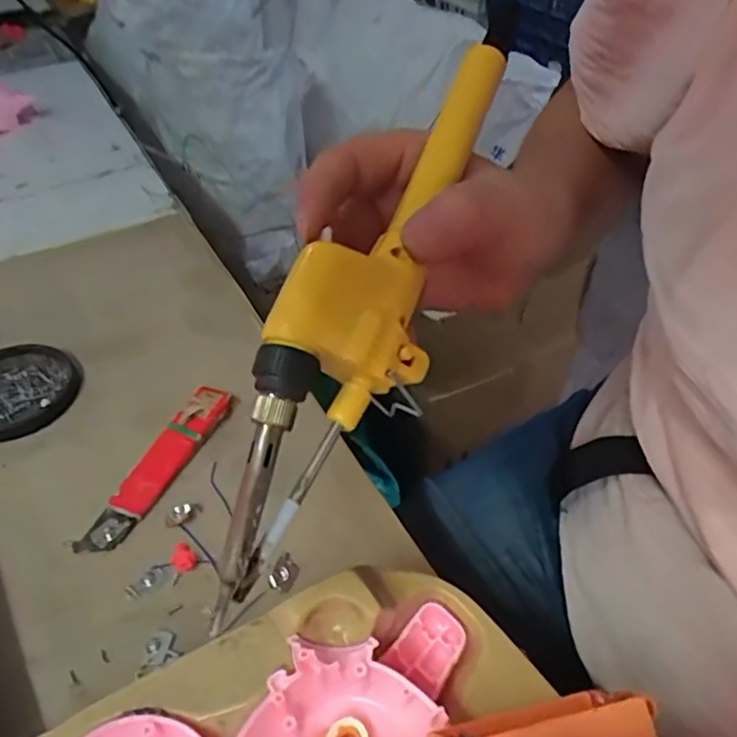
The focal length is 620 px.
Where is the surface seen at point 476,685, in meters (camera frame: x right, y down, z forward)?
(0.037, 0.110, 0.215)

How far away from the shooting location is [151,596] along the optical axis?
26.8 centimetres

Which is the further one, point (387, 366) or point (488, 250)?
point (488, 250)

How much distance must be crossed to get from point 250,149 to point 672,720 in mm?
687

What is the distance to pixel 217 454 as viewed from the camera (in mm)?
324

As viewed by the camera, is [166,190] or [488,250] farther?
[166,190]

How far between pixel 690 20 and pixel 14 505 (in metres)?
0.373

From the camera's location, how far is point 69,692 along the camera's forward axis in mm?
243

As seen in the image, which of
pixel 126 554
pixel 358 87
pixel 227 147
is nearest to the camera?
pixel 126 554

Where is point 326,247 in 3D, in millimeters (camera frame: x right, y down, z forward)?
(-13, -37, 188)

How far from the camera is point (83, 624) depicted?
10.24 inches

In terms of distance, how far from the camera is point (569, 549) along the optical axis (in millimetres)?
331

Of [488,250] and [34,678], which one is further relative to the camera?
[34,678]

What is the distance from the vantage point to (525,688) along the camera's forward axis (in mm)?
213

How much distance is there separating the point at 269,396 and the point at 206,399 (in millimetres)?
173

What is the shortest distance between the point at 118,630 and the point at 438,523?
7.75 inches

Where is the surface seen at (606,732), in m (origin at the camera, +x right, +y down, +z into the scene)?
(0.065, 0.099, 0.168)

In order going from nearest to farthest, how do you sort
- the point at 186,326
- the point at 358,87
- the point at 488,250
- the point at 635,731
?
the point at 635,731
the point at 488,250
the point at 186,326
the point at 358,87

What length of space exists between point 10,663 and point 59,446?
11.4 centimetres

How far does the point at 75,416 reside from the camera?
0.344 meters

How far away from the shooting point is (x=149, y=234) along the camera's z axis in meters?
0.455

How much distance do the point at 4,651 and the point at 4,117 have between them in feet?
1.579

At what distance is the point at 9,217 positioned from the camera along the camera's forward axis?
1.606ft
